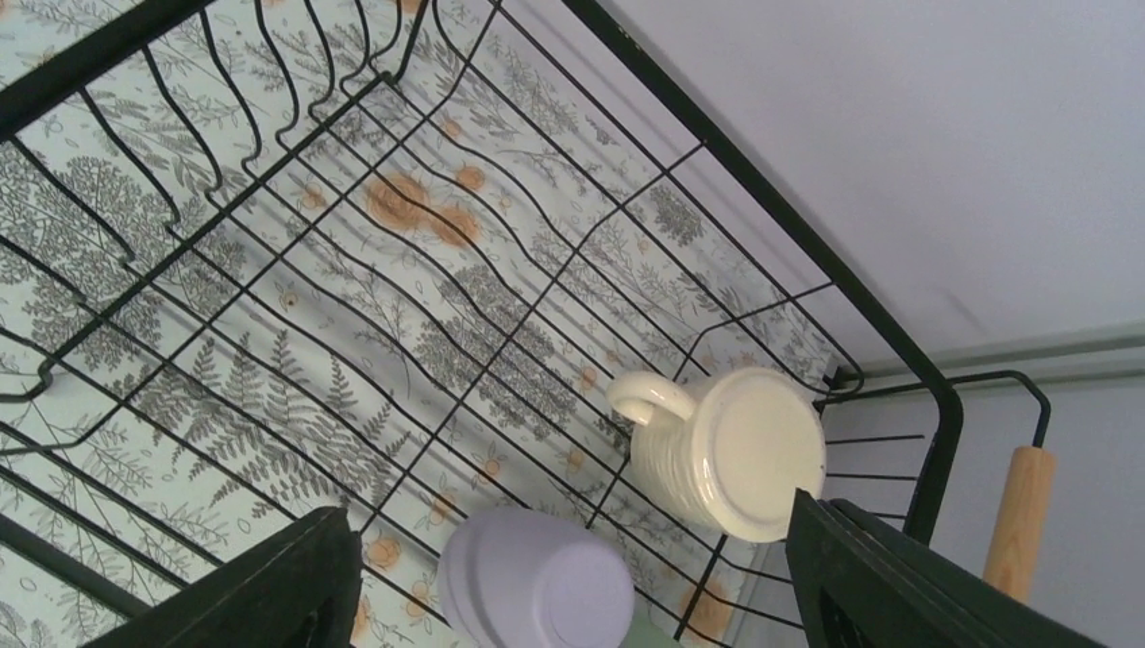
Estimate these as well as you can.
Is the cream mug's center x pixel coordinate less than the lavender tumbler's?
no

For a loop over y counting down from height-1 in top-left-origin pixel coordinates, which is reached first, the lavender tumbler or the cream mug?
the lavender tumbler

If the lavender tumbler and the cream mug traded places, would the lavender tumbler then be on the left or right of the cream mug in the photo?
right

